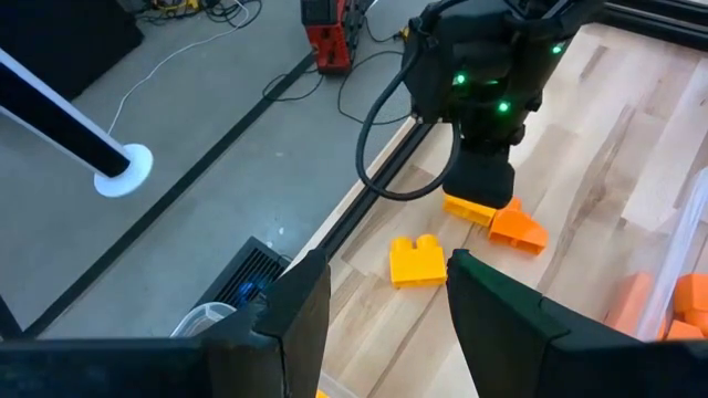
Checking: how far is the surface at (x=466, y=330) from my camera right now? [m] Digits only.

0.1

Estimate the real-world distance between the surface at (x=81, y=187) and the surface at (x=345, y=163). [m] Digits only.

1.3

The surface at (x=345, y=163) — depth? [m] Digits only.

1.6

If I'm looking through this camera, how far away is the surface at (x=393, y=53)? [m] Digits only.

1.8

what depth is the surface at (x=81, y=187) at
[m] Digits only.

1.7

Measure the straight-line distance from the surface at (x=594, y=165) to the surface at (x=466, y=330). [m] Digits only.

0.5

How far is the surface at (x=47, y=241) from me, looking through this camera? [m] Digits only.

1.6

